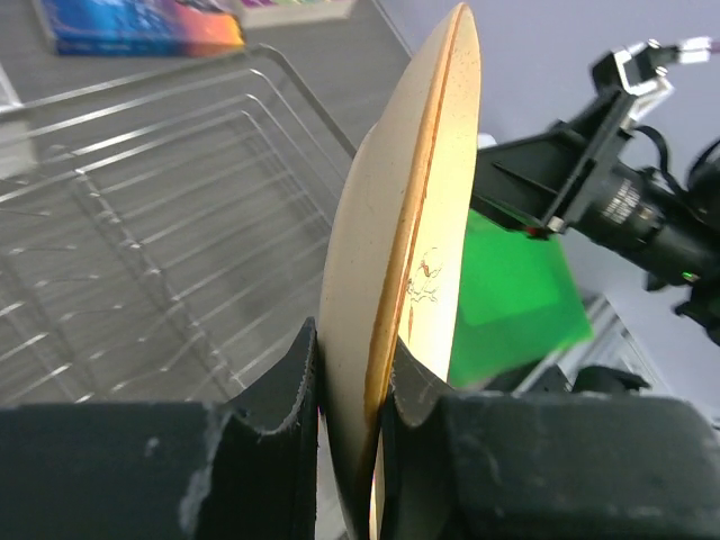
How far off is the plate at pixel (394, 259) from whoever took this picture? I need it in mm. roughly 87 mm
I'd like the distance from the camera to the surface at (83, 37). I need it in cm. roughly 44.4 cm
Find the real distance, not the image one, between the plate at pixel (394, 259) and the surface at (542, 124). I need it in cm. roughly 72.8 cm
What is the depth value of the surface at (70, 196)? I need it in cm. roughly 40.9 cm
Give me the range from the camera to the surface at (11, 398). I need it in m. roughly 0.337 m
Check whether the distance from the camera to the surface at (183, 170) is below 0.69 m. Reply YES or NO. YES
